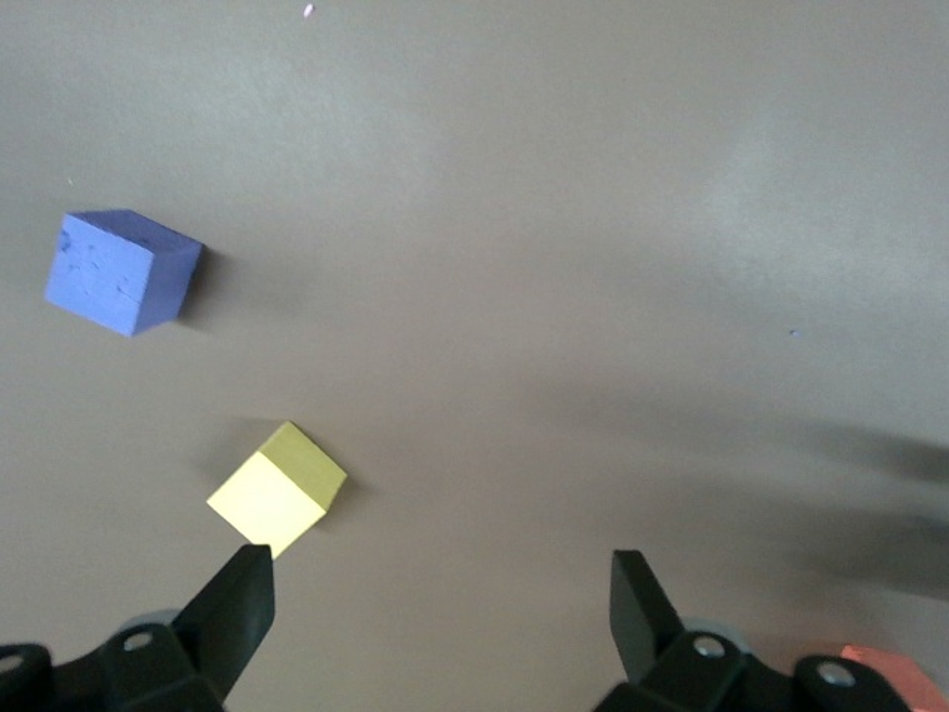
I'm curious how wide the yellow foam cube is. Answer in cm. Number only. 8
What depth does the camera see the yellow foam cube at? Answer in cm. Number only. 40
